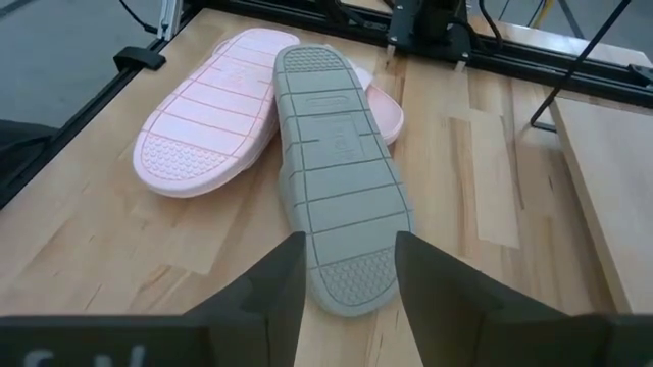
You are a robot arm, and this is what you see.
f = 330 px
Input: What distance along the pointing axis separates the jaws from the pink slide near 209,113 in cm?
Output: Roughly 21.6 cm.
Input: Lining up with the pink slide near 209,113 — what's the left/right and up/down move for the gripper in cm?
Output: Left 11.8 cm; up 1.0 cm.
